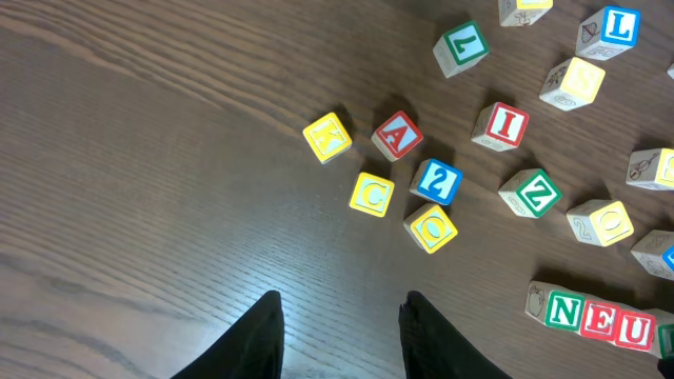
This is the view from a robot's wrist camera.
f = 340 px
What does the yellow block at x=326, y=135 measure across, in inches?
1.2in.
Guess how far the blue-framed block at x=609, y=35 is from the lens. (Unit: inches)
11.0in.
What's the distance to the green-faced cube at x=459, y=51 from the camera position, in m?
0.276m.
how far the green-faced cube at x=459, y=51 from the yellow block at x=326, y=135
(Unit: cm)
12.8cm.
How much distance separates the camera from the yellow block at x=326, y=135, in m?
0.273m.
